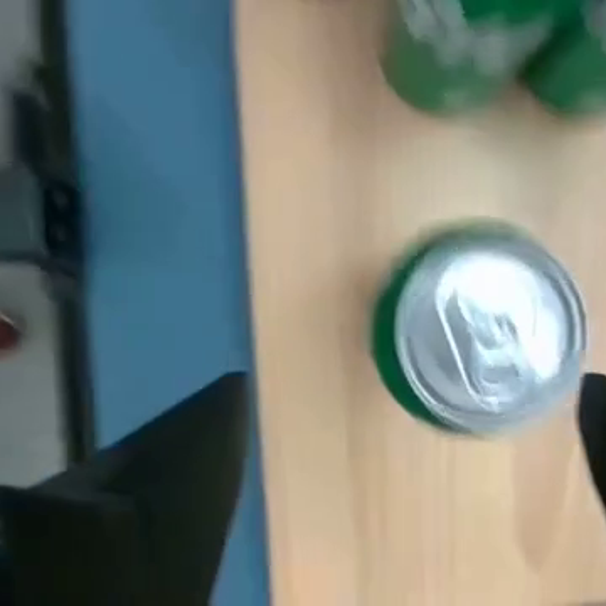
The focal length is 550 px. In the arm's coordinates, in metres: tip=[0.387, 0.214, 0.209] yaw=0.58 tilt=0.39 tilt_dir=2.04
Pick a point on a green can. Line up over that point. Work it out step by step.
Green can: pixel (477, 329)
Spot straight below the gripper: (409, 382)
Error right in the image ≈ 0.017 m
Error up in the image ≈ 0.014 m
Image right, in the arm's axes = (cos(yaw), sin(yaw)) = (cos(0.58), sin(0.58)) = (0.836, 0.548)
Image up, in the arm's axes = (-sin(yaw), cos(yaw)) = (-0.548, 0.836)
Move = error right × image right + error up × image up = 0.017 × (0.836, 0.548) + 0.014 × (-0.548, 0.836) = (0.007, 0.021) m
Goal = tip + move = (0.387, 0.214) + (0.007, 0.021) = (0.394, 0.235) m
Length of the move = √(0.007² + 0.021²) = 0.022 m
Already lined up (within 0.02 m)? 0.022 ≥ 0.02, so no
